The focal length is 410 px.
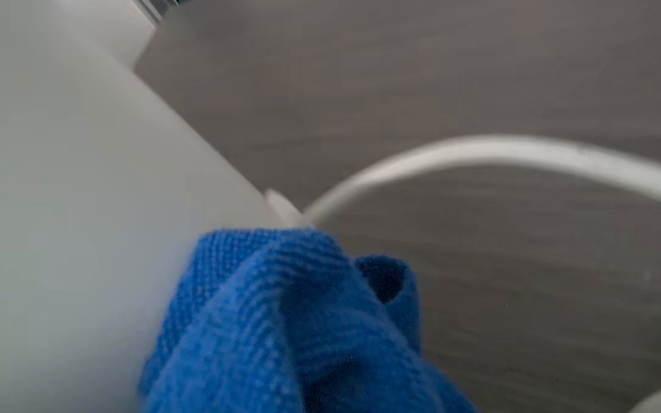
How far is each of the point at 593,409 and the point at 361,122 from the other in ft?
0.519

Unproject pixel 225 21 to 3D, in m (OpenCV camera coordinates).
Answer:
(-0.100, -0.159, 0.394)

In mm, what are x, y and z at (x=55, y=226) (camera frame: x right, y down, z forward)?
(-43, 3, 60)

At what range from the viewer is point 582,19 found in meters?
0.193

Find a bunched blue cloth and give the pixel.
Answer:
(292, 399)

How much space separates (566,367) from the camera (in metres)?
0.125

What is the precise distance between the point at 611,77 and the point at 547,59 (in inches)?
1.08

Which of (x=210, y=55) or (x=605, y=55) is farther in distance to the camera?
(x=210, y=55)

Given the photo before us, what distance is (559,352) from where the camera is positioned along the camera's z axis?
12.8 centimetres

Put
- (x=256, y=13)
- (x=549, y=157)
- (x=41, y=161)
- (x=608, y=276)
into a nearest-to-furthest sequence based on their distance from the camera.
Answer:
(x=41, y=161) → (x=608, y=276) → (x=549, y=157) → (x=256, y=13)

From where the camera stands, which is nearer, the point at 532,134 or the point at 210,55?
the point at 532,134

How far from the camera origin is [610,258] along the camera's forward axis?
136 millimetres

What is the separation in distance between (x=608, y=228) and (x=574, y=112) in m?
0.050

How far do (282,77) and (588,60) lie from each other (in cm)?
18.2

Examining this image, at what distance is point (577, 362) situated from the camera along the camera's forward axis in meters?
0.125

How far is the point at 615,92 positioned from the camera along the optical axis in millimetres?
166

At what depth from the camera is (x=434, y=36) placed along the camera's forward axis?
236 millimetres

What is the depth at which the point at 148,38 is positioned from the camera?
515 millimetres
